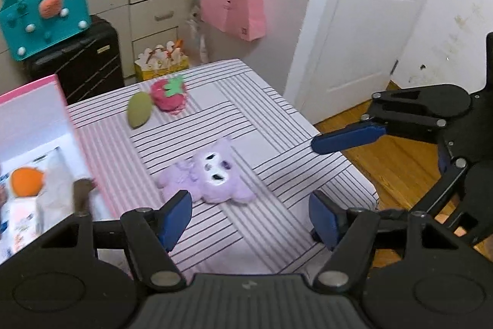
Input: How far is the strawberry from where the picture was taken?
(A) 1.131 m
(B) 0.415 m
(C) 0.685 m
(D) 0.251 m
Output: B
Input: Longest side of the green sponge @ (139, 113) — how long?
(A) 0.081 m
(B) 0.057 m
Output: B
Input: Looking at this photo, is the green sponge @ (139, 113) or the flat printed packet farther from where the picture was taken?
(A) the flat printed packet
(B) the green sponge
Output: B
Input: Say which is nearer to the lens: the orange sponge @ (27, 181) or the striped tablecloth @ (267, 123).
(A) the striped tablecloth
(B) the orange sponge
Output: B
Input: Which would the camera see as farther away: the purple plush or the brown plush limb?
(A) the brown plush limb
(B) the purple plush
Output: B
